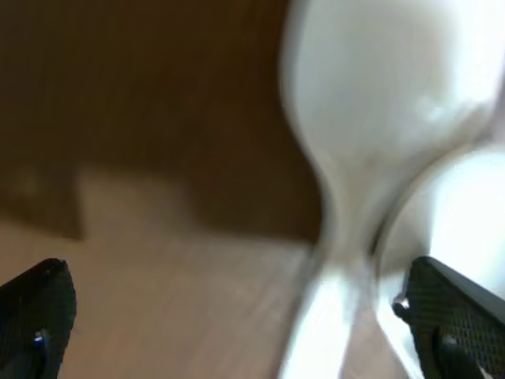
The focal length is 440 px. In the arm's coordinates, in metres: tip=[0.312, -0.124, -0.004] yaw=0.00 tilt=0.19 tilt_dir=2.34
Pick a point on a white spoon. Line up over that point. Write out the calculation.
White spoon: at (490, 216)
Where the gripper would land: (237, 265)
Error right in the picture ≈ 0.053 m
Error up in the picture ≈ 0.018 m
Picture right, in the arm's axes = (cos(yaw), sin(yaw)) = (cos(0.00), sin(0.00)) = (1.000, 0.000)
Picture up, in the arm's axes = (-sin(yaw), cos(yaw)) = (0.000, 1.000)
Move = error right * picture right + error up * picture up = 0.053 * (1.000, 0.000) + 0.018 * (0.000, 1.000) = (0.053, 0.018) m
New position = tip + move = (0.312, -0.124) + (0.053, 0.018) = (0.365, -0.106) m
Distance to move = sqrt(0.053^2 + 0.018^2) = 0.056 m
Lined up to begin with (within 0.02 m)? 0.056 >= 0.02, so no
